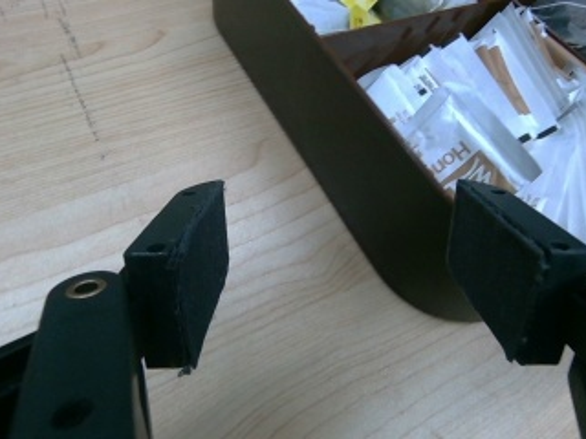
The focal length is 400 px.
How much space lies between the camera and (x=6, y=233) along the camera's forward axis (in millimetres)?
160

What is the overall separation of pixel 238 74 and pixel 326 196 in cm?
9.1

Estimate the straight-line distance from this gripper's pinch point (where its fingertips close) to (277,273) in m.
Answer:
0.060

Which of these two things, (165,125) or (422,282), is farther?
(165,125)

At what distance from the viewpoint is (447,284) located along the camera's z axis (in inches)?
5.35

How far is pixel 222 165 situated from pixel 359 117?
0.250ft

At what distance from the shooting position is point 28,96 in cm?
19.6

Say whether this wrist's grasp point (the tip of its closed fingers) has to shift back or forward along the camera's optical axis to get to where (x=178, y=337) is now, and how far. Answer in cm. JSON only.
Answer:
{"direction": "back", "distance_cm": 3.5}

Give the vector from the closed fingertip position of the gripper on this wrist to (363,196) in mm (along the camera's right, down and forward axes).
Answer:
(12, -11, 44)

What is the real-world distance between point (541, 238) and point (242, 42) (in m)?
0.183

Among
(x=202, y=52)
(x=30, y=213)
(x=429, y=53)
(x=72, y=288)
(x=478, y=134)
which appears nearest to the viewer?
(x=72, y=288)

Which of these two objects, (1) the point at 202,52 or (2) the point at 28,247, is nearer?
(2) the point at 28,247

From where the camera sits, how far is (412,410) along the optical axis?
142mm

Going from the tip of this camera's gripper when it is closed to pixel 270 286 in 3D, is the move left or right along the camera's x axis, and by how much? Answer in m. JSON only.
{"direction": "left", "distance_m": 0.025}

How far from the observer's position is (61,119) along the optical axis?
19.1 cm

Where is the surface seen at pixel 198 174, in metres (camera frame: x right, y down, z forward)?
(-0.043, -0.020, 0.184)

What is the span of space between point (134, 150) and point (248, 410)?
0.405 ft

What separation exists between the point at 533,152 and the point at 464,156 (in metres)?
0.036

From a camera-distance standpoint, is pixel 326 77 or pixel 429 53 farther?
pixel 429 53

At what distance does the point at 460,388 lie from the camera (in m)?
0.148

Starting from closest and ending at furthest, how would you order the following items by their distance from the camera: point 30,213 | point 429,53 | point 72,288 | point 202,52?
point 72,288 → point 30,213 → point 429,53 → point 202,52

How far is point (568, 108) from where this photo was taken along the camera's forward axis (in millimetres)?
159

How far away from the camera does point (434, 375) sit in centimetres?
14.9

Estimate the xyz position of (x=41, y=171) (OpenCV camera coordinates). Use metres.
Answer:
(-0.108, -0.021, 0.176)

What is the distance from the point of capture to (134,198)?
0.571 ft

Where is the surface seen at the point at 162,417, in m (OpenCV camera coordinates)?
(-0.043, 0.066, 0.133)

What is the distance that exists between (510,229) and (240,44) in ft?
0.590
